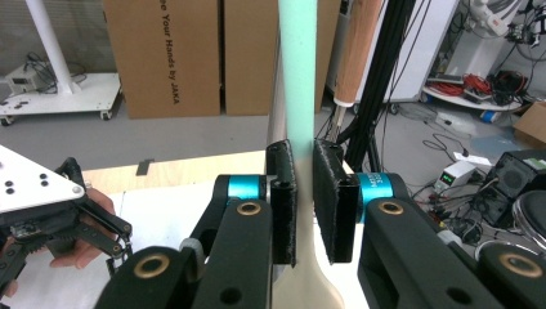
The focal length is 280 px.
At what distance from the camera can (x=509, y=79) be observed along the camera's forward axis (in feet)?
7.963

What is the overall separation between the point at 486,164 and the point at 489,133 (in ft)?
1.785

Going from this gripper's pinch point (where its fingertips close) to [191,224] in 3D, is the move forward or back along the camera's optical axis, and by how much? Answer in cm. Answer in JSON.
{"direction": "forward", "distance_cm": 34.2}

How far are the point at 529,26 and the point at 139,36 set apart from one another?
2998 millimetres

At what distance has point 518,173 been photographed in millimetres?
1214

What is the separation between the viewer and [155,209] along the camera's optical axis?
47.5cm

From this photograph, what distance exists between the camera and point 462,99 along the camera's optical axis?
2.224 meters

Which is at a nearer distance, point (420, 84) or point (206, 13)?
point (206, 13)

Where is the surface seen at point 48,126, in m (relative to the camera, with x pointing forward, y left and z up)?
(1.729, 1.398, 0.169)

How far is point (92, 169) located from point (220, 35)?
3.557ft

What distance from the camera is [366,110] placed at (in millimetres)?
1350

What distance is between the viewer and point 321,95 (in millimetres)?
2150

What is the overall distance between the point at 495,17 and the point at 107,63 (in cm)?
311.6

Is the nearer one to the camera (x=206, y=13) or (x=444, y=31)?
(x=206, y=13)

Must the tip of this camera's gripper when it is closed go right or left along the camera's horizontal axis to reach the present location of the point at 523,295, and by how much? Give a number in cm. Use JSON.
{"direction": "right", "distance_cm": 3.2}

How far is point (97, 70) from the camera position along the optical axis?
2.333 m

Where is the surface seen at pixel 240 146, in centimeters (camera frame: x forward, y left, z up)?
(174.6, 20.3, 4.8)

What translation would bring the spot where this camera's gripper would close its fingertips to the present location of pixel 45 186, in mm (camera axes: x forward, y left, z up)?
(124, 202, -21)

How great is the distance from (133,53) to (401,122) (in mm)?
1914

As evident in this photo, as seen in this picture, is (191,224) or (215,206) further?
(191,224)

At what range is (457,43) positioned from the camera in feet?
7.904

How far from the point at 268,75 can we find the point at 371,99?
826 mm

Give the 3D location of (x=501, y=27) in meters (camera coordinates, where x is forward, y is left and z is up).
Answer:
(2.176, -1.788, 0.988)

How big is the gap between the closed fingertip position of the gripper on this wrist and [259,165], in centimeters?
50.1

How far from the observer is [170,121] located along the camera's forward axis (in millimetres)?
1892

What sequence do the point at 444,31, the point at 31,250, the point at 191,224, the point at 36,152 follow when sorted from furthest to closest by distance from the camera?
the point at 444,31, the point at 36,152, the point at 191,224, the point at 31,250

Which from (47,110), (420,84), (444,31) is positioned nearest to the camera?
(47,110)
